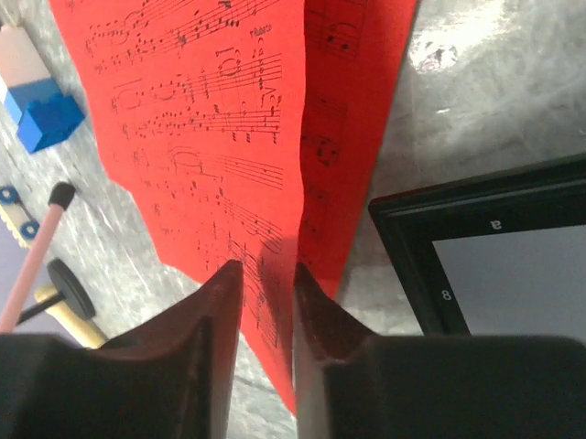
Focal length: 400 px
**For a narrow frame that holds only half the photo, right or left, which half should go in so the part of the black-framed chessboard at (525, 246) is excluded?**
Left.

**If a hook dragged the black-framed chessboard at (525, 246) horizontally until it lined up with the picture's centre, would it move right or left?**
Left.

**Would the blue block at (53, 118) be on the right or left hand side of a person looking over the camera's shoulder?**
Left.

